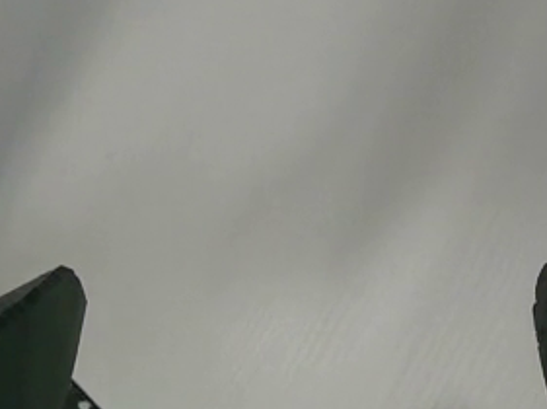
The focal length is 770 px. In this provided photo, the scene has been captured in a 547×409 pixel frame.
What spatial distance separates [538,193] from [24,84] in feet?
1.193

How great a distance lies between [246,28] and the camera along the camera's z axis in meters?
0.435

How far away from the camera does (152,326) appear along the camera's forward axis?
0.444 metres

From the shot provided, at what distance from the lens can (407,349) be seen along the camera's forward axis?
357 millimetres

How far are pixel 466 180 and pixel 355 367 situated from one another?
10.5 cm

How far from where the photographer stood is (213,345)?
1.375 feet

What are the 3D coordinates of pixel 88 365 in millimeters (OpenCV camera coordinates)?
(-110, 96, 468)

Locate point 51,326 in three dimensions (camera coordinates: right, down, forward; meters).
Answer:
(-0.038, 0.021, 0.133)

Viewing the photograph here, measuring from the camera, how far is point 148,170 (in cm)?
46.3

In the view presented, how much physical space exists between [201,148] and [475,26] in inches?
6.70

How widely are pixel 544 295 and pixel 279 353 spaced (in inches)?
10.38

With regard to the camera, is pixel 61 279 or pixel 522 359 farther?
pixel 522 359

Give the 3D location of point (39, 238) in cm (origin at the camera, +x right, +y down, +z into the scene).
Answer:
(-15.1, 2.2, 50.7)

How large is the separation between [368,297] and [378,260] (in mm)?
19

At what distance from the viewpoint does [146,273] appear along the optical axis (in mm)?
452

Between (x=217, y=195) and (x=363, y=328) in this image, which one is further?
(x=217, y=195)

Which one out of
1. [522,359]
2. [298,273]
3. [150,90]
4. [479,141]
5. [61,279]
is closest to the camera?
[61,279]

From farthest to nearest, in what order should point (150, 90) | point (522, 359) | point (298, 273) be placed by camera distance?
point (150, 90)
point (298, 273)
point (522, 359)

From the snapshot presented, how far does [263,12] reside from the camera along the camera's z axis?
430 millimetres

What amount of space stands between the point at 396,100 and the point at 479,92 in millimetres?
43

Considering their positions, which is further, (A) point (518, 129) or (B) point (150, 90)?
(B) point (150, 90)

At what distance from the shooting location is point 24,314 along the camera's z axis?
0.121 metres

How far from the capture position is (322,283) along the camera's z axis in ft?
1.268
